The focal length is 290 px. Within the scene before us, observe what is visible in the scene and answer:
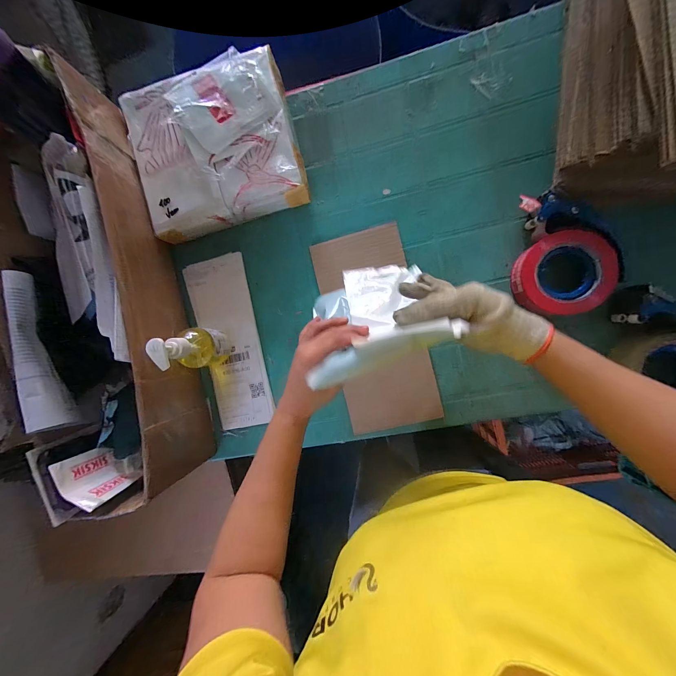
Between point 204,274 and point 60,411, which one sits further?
point 204,274

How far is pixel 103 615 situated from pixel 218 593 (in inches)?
30.26

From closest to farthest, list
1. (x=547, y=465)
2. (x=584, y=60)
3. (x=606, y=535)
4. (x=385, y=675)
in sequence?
1. (x=385, y=675)
2. (x=606, y=535)
3. (x=584, y=60)
4. (x=547, y=465)

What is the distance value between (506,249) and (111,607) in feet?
3.922

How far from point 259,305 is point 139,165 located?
0.293 m

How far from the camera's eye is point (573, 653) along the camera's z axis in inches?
5.37

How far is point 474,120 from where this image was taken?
452mm

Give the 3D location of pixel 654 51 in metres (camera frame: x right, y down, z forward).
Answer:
(0.303, -0.274, 0.274)

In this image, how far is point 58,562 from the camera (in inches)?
24.67

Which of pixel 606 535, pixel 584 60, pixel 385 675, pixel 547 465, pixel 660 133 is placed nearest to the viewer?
pixel 385 675

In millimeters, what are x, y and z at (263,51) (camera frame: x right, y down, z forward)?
(-116, -448, 448)

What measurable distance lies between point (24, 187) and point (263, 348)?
1.423 ft

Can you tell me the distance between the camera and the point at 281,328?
50.9cm

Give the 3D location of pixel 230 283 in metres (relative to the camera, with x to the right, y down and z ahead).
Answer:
(-0.194, -0.098, 0.515)

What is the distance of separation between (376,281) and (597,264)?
29.8 cm

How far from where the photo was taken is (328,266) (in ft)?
1.614

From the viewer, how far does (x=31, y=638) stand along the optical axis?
1.905ft

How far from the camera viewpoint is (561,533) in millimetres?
184

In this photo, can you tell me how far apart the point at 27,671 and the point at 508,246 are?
1.200m

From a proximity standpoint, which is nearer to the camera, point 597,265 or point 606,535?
point 606,535

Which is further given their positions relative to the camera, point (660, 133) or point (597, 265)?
point (597, 265)

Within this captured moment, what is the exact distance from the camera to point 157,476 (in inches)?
15.02

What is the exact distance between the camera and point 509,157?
44.9cm
